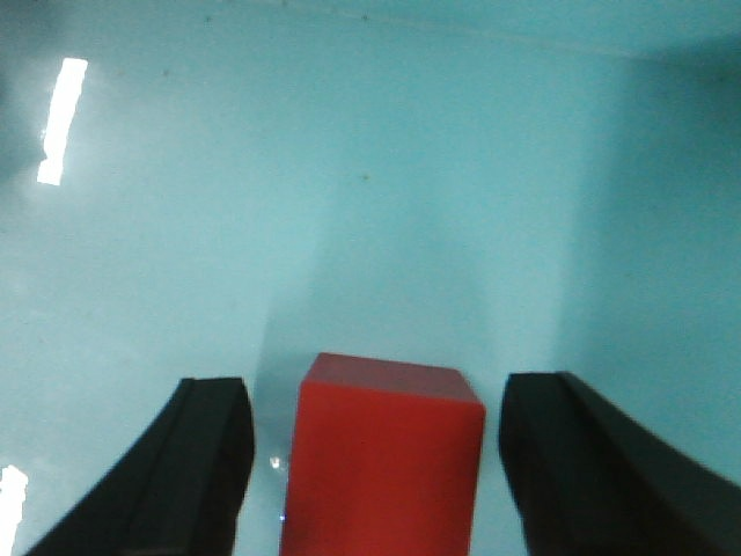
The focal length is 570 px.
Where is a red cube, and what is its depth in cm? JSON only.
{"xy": [383, 458], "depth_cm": 11.1}
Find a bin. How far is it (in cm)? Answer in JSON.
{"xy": [347, 175], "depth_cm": 14.8}
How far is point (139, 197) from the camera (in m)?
0.148
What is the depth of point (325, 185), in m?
0.148
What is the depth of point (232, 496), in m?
0.098
